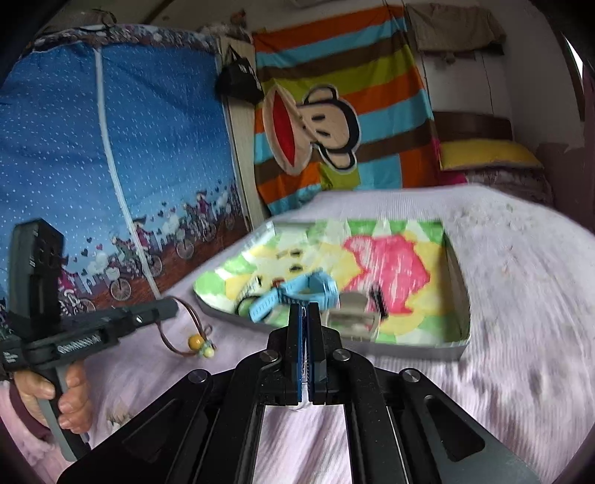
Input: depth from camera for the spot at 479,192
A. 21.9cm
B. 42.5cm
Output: B
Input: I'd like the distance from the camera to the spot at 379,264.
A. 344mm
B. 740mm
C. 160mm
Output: A
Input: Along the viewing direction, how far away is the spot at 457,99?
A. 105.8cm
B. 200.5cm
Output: A
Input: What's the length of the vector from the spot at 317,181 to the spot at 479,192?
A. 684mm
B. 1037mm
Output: B
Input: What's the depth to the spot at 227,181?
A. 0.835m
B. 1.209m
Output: B
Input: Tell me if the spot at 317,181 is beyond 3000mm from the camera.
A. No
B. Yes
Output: A
